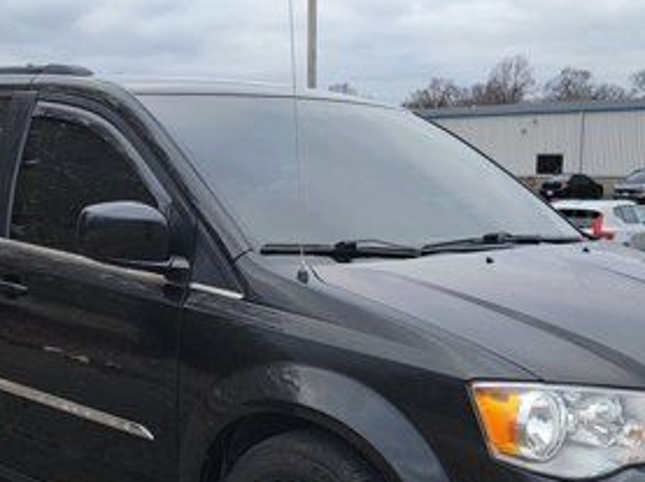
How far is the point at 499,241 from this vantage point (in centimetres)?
381

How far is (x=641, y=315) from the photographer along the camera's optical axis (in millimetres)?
3019

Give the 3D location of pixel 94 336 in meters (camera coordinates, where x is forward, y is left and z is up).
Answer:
(3.52, 0.76, -0.32)

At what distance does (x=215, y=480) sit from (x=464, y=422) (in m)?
1.00

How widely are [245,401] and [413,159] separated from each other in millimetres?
1509

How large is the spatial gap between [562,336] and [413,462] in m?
0.52

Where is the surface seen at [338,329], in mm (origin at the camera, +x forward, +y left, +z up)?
(2877, -44, -242)

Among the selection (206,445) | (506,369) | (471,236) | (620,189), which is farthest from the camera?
(620,189)

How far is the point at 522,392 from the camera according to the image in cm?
260

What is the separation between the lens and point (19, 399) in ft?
12.7

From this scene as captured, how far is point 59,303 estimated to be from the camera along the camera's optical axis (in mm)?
3657

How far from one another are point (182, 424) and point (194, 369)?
19 centimetres

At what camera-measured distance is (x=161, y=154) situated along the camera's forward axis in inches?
137

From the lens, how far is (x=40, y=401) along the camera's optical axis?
376cm

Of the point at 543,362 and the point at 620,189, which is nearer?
the point at 543,362

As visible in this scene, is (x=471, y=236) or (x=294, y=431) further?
(x=471, y=236)

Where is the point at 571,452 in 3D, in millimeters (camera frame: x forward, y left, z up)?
(2554, -607, -516)

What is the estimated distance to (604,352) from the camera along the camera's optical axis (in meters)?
2.73

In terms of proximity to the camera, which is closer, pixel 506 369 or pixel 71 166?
pixel 506 369

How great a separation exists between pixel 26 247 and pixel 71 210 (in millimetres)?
253

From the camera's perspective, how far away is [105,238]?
3152 mm

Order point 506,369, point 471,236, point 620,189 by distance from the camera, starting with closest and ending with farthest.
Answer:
point 506,369 < point 471,236 < point 620,189

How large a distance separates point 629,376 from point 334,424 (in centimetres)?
77
